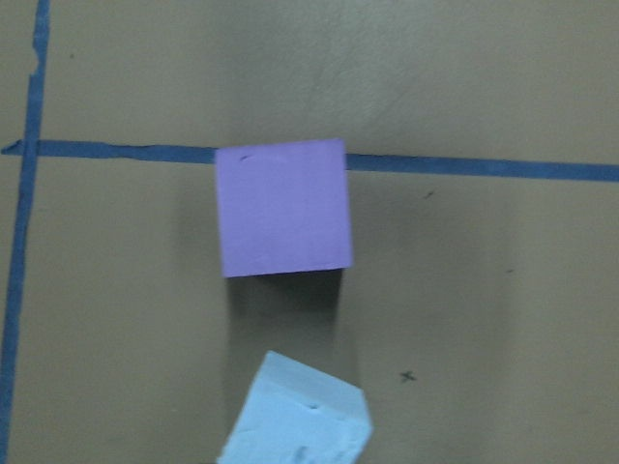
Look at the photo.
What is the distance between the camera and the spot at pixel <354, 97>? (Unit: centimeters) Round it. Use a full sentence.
In this image, the depth of the spot at pixel <354, 97> is roughly 27 cm.
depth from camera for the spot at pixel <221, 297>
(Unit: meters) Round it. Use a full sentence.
The spot at pixel <221, 297> appears at a camera distance of 0.26 m.
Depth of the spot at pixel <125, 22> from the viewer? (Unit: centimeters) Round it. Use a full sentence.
The camera sees the spot at pixel <125, 22> at a depth of 27 cm.
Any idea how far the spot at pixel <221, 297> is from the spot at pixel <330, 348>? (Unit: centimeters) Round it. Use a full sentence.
The 3D distance between the spot at pixel <221, 297> and the spot at pixel <330, 348> comes to 7 cm.
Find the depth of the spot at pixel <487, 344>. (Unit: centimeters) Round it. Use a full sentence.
The distance between the lens and the spot at pixel <487, 344> is 26 cm.
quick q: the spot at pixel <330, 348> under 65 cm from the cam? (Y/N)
Y
